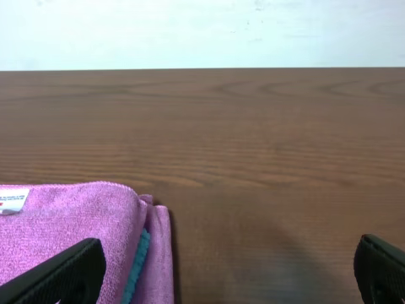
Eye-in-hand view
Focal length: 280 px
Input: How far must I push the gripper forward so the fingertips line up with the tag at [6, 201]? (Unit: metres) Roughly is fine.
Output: approx. 0.09 metres
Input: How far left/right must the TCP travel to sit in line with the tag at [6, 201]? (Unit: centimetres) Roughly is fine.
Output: left 16 centimetres
